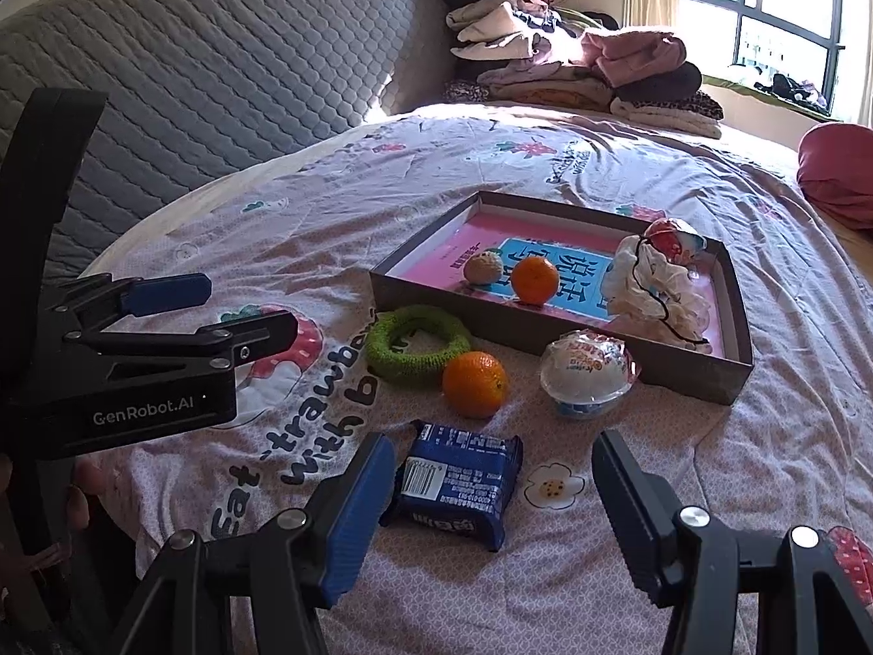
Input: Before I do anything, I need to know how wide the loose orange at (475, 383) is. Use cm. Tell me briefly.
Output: 3.9 cm wide.
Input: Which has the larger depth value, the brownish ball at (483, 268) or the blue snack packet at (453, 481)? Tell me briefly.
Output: Probably the brownish ball.
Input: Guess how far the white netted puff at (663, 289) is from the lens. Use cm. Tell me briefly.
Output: Maybe 28.8 cm.
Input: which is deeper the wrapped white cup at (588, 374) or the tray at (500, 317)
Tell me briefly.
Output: The more distant is the tray.
